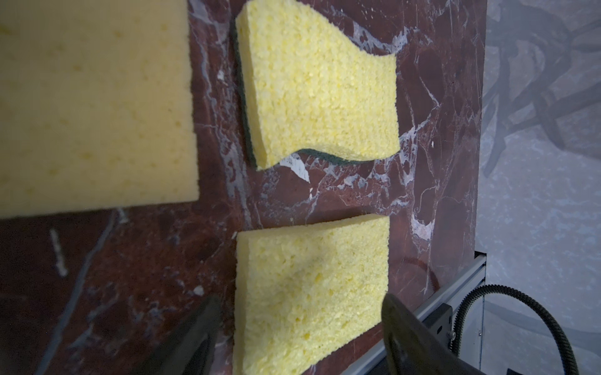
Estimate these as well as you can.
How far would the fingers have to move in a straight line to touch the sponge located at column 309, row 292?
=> About 25 millimetres.
